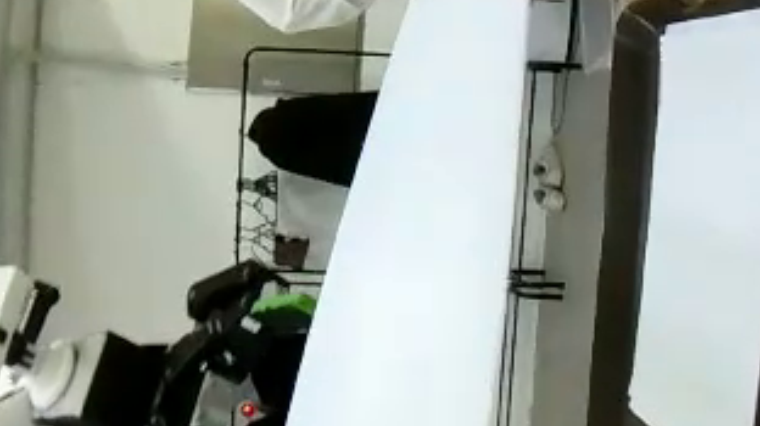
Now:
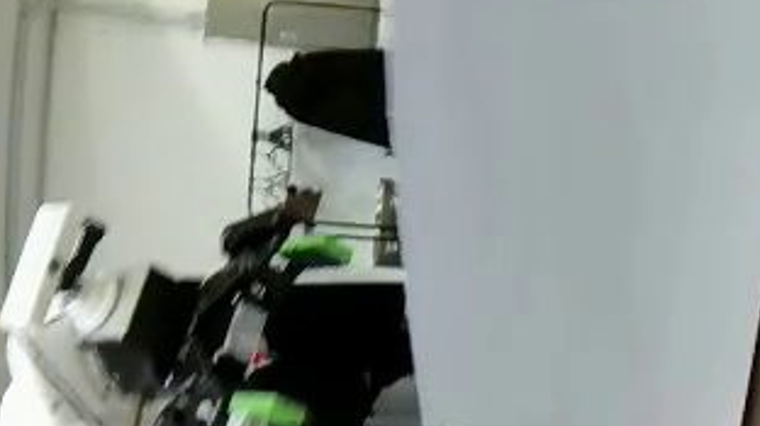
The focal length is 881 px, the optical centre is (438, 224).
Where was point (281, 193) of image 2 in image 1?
[268, 243]
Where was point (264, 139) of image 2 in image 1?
[249, 189]
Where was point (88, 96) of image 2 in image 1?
[71, 149]
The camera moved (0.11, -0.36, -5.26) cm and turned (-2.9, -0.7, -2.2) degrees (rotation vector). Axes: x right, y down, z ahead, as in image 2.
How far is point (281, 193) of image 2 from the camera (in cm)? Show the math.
Match in image 1: (268, 243)
Lens distortion: small
With the camera's turn undone = (268, 243) rotated by (2.9, 0.7, 2.2) degrees = (279, 192)
Parallax in x = 279 - 281 = -2 px, too small to triangulate
Depth by eye ≈ 430.6 cm
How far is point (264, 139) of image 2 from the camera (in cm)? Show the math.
Match in image 1: (249, 189)
Lens distortion: small
With the camera's turn undone = (249, 189) rotated by (2.9, 0.7, 2.2) degrees = (262, 137)
Parallax in x = 262 - 264 = -2 px, too small to triangulate
Depth by eye ≈ 427.1 cm
